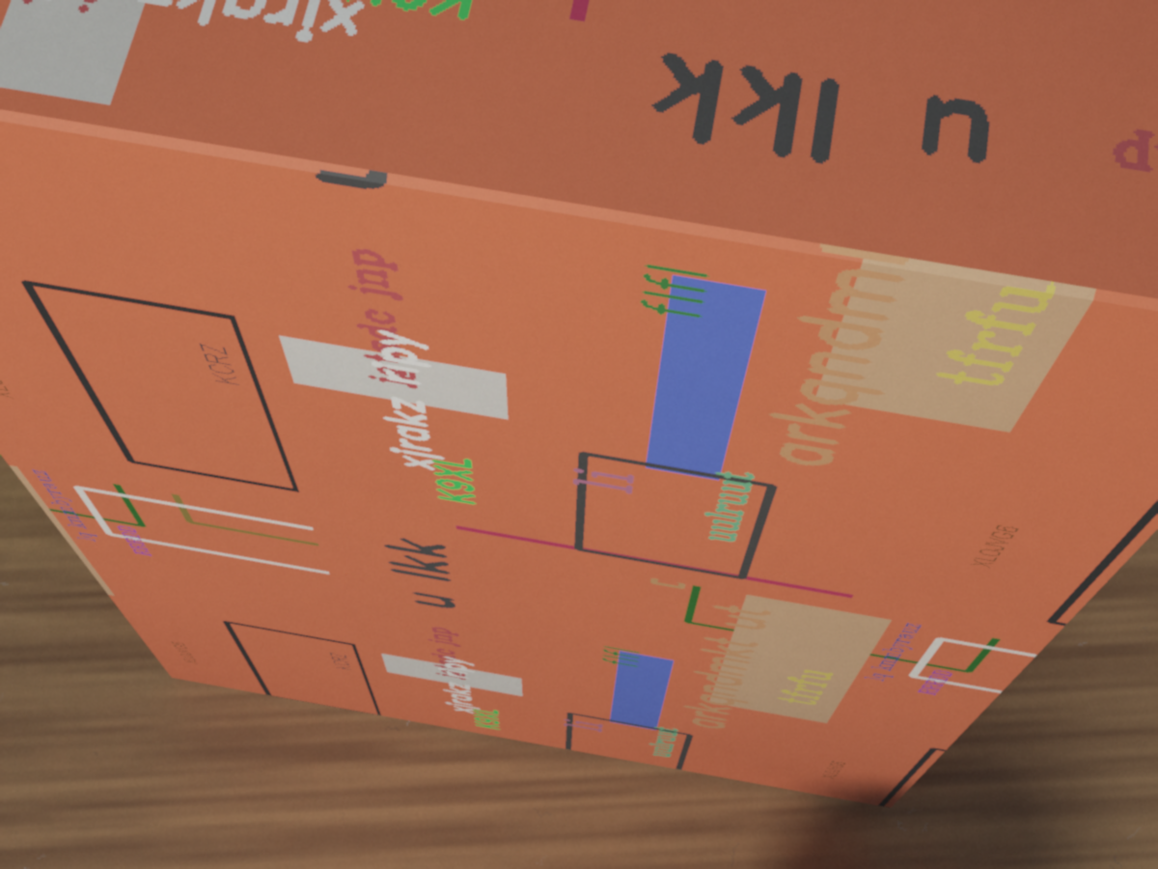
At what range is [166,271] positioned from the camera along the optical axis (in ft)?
0.611

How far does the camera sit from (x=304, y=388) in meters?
0.209

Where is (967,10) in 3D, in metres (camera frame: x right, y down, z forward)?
(0.038, -0.042, 0.169)

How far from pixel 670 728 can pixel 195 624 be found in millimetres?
93

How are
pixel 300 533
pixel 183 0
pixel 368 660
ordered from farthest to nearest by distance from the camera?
pixel 368 660 > pixel 300 533 > pixel 183 0

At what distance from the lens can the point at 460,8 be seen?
16.8 centimetres

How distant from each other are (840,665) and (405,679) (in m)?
0.096

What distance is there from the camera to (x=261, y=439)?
0.746 feet

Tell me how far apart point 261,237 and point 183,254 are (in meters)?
0.012

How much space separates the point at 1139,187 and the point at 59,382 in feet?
0.446

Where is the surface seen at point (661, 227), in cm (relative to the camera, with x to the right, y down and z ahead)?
(0.8, -1.9, 15.9)

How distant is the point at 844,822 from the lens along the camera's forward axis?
14.10 inches

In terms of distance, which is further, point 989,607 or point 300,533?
point 300,533

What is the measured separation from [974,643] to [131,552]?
5.45 inches

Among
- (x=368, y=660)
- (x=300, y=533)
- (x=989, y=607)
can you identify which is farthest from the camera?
(x=368, y=660)

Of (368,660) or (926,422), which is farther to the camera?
(368,660)

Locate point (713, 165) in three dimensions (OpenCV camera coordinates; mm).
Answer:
(13, -25, 161)

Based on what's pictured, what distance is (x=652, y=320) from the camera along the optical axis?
176 mm

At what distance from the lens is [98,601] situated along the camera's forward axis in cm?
37.4

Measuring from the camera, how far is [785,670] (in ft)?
0.923

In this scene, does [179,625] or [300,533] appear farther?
[179,625]

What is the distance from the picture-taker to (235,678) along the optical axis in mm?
357

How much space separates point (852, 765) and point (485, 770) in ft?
0.259
